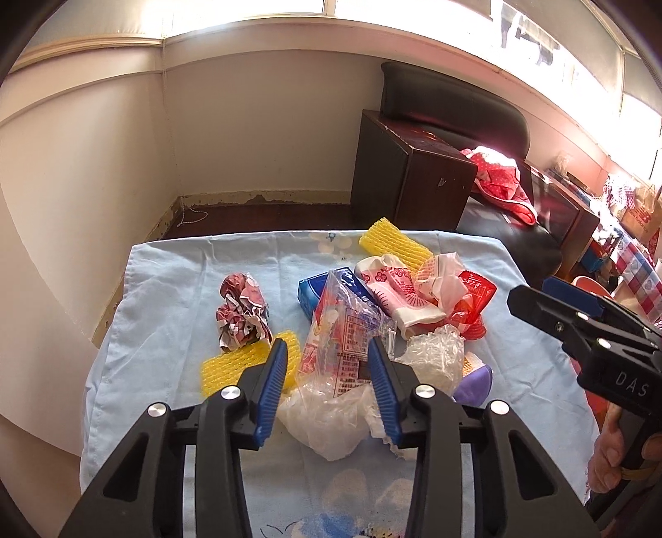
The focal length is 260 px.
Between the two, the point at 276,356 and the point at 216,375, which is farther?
the point at 216,375

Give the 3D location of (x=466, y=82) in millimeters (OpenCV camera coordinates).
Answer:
(645, -933, 790)

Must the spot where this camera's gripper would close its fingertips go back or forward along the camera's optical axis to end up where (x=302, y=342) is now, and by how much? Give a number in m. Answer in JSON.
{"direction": "forward", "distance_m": 0.083}

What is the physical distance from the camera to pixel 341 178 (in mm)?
1253

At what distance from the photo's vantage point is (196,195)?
47.68 inches

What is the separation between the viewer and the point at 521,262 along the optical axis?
653 millimetres

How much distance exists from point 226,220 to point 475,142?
1.240 meters

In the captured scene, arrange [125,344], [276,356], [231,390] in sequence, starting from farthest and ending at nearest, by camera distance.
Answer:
[125,344], [276,356], [231,390]

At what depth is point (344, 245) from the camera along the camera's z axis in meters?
0.296

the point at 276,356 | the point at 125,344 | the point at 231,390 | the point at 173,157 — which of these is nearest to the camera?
the point at 231,390

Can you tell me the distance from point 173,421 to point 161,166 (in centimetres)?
130.7

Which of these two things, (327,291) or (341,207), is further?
(341,207)

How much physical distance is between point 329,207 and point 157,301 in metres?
1.202

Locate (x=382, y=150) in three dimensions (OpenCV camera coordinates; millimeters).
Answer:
(164, -394, 687)

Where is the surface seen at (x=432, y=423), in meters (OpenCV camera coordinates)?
(0.030, 0.041, 0.060)

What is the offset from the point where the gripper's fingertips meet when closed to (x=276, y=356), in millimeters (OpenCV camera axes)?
(-22, -3, -28)

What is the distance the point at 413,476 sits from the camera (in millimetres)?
137

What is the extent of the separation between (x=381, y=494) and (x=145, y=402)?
0.640 ft

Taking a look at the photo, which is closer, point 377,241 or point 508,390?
point 508,390

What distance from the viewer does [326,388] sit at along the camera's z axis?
4.90 inches

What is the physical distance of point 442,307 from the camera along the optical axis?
0.671ft

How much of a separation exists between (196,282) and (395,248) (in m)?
0.224

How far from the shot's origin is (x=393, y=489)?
130 millimetres

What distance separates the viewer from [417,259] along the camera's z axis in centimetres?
28.1

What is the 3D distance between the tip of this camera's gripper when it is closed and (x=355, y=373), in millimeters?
20

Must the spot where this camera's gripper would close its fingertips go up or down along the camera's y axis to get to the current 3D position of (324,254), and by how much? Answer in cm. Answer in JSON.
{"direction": "up", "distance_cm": 6.5}

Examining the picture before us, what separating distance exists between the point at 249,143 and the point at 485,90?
3.983 feet
